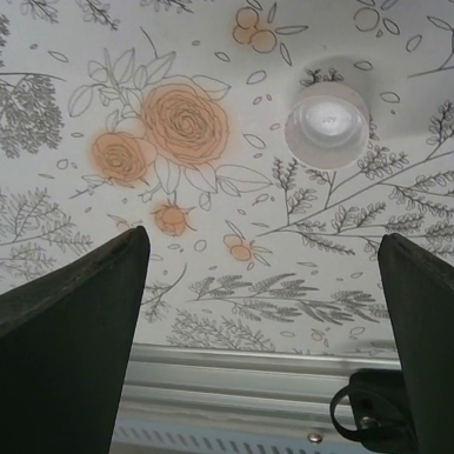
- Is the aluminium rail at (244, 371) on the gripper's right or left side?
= left
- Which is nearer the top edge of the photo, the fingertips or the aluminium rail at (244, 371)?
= the fingertips
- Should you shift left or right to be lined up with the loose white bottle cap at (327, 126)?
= right
